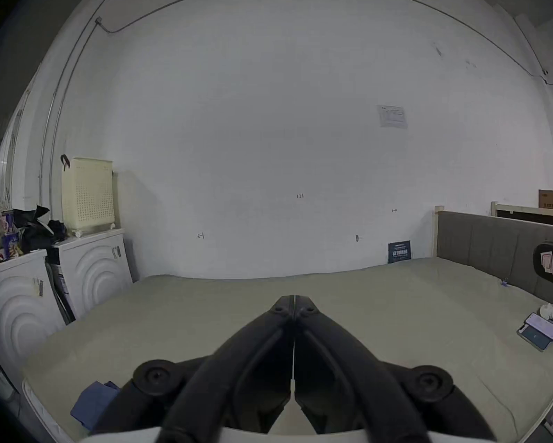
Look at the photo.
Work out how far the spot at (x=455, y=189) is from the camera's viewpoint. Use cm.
Depth: 104 cm.
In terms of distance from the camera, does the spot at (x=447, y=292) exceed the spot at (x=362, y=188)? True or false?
false
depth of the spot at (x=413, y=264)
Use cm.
About 100 cm.
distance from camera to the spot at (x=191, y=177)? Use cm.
Looks like 117 cm.
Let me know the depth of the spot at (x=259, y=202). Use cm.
116 cm from the camera.
